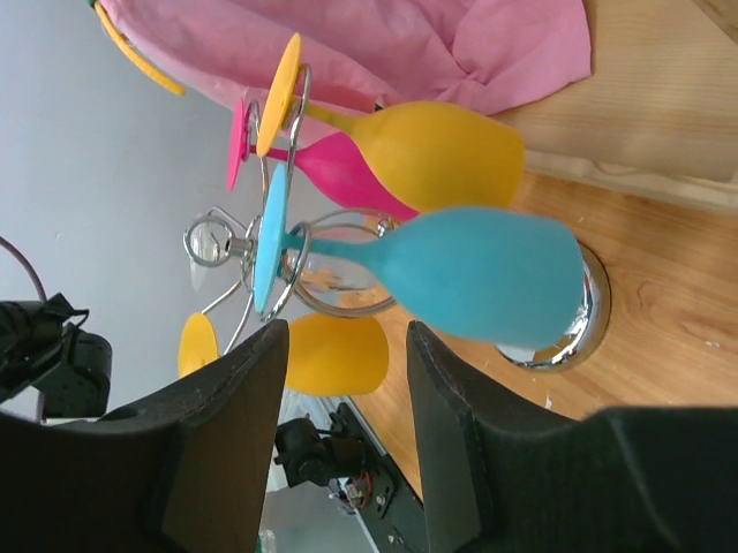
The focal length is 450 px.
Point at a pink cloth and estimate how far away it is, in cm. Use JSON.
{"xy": [488, 57], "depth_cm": 56.5}
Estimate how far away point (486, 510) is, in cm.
6.1
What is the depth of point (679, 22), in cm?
39.9
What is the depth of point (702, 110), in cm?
37.2
